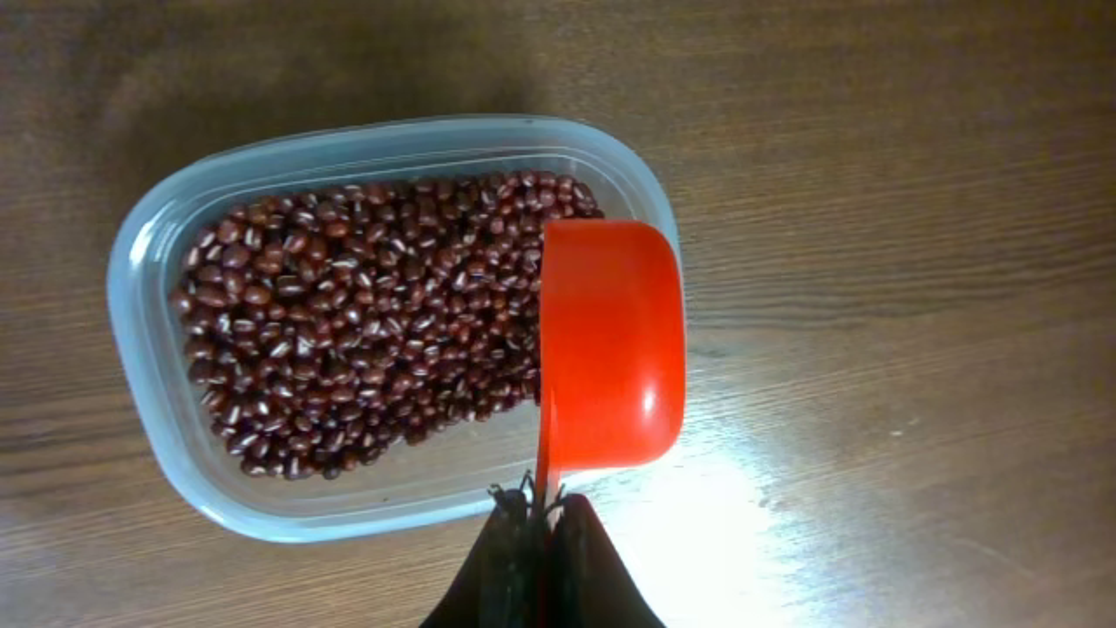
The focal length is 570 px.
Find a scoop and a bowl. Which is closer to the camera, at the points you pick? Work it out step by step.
Scoop: pixel (614, 328), depth ≈ 11.1 cm
Bowl: pixel (424, 487), depth ≈ 18.3 cm
Depths: 11.1 < 18.3
Closer: scoop
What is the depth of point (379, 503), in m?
0.18
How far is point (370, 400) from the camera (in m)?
0.19
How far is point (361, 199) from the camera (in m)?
0.18
